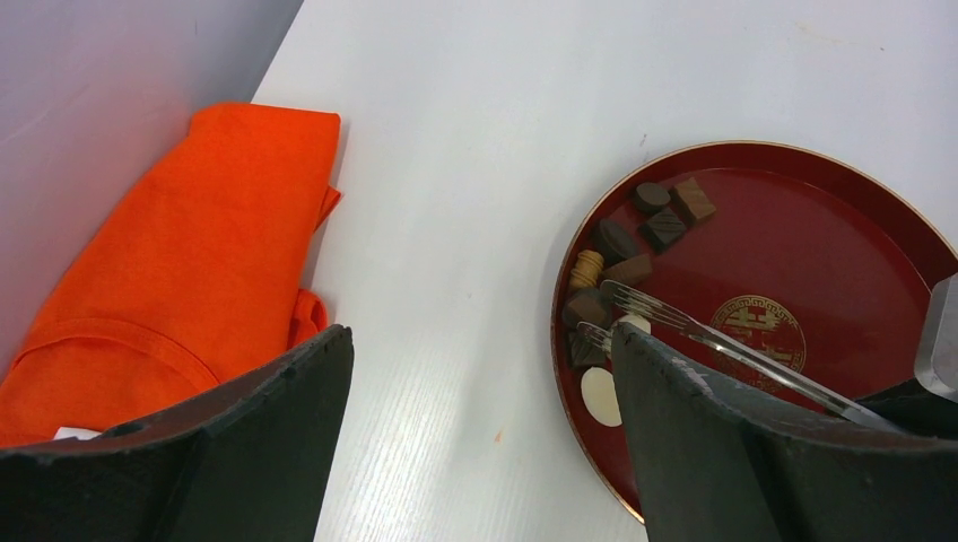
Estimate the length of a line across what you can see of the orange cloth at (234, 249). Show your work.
Real size ≈ 26.6 cm
Edge pixels: (83, 427), (338, 128)
Apparent size = √((338 - 83)² + (427 - 128)²) = 393 px
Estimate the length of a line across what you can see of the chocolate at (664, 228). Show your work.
Real size ≈ 2.8 cm
Edge pixels: (648, 241), (678, 217)
Apparent size = √((678 - 648)² + (241 - 217)²) = 38 px
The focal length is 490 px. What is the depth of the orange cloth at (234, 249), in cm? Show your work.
Depth = focal length · real size / apparent size = 490 · 26.6 / 393 = 33.2 cm
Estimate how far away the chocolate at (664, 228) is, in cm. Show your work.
Depth = focal length · real size / apparent size = 490 · 2.8 / 38 = 36.1 cm
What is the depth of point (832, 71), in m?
0.417
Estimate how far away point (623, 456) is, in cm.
32.7
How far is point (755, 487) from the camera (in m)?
0.069
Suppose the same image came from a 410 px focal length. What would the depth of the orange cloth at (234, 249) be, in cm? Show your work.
Depth = focal length · real size / apparent size = 410 · 26.6 / 393 = 27.8 cm
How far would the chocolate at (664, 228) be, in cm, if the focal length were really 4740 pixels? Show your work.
Depth = focal length · real size / apparent size = 4740 · 2.8 / 38 = 349.3 cm
